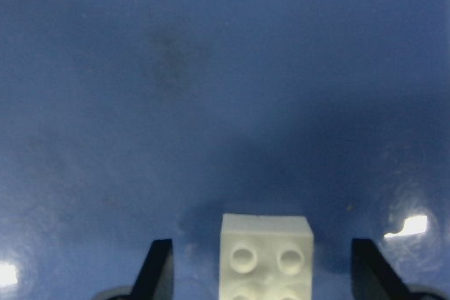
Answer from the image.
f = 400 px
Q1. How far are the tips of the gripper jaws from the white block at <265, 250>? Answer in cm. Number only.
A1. 2.2

